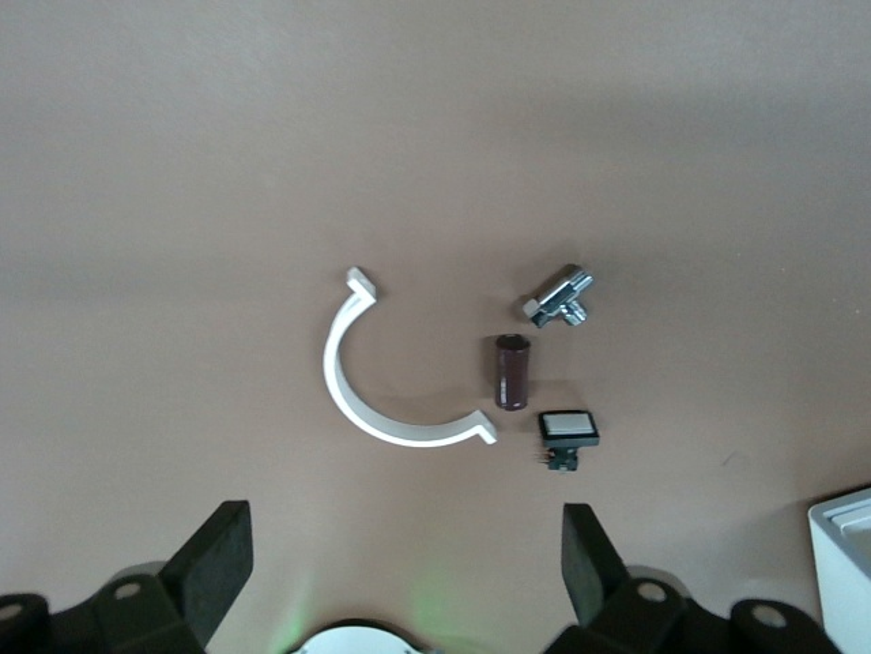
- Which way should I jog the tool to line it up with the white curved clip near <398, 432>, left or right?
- left
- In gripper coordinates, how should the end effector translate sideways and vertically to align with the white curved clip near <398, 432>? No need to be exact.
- left by 0.03m, down by 0.06m
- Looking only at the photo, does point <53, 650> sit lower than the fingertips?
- yes
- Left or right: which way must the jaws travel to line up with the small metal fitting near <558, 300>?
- right
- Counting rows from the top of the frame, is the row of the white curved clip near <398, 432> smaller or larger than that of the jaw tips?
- smaller
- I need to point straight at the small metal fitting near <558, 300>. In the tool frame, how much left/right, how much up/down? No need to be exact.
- right by 0.10m, up by 0.07m
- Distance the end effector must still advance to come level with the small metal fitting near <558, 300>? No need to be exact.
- around 0.27m
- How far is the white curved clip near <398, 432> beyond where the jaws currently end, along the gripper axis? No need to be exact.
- around 0.32m
